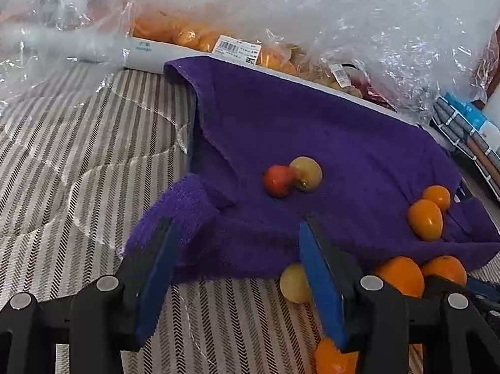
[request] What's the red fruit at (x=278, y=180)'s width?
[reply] 0.9 inches
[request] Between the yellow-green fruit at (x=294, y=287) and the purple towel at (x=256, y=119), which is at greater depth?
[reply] the purple towel
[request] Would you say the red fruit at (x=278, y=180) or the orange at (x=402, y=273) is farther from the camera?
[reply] the red fruit
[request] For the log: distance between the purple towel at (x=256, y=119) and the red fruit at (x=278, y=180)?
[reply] 3.8 inches
